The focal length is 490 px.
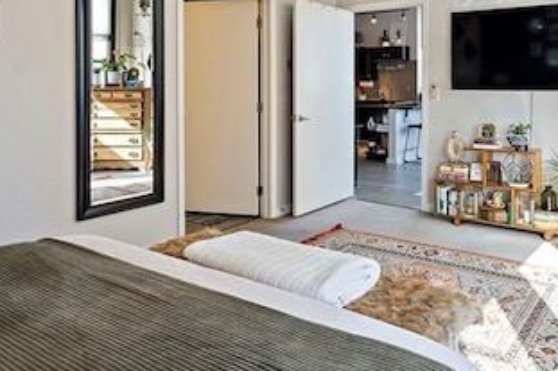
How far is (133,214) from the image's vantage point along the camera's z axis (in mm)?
3868

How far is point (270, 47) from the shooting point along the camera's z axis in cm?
457

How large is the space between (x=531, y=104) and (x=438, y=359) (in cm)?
353

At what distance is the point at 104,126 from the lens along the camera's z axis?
3.64 meters

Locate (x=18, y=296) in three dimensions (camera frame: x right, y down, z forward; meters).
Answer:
(-0.73, 0.30, 1.69)

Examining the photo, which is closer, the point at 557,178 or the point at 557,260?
the point at 557,260

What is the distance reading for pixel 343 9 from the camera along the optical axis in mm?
4969

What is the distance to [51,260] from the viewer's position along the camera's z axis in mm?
1990

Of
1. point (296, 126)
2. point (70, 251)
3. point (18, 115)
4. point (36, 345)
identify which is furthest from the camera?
point (296, 126)

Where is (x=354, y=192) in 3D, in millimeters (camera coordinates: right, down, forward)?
(907, 64, 5692)

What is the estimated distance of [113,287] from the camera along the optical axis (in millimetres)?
1691

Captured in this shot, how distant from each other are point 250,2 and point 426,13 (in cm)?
172

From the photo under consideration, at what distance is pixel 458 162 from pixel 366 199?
4.36 feet

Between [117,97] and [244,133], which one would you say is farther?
[244,133]

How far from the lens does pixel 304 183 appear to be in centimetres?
482

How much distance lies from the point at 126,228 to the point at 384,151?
524 cm

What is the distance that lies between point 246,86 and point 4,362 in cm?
370

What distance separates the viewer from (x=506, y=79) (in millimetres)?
4024

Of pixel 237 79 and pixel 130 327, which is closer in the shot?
pixel 130 327

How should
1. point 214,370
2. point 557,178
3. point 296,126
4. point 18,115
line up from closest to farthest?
point 214,370 < point 18,115 < point 557,178 < point 296,126

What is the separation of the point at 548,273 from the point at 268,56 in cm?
302

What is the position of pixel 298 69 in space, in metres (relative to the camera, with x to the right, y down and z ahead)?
(0.21, -1.13, 4.62)

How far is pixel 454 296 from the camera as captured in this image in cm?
174
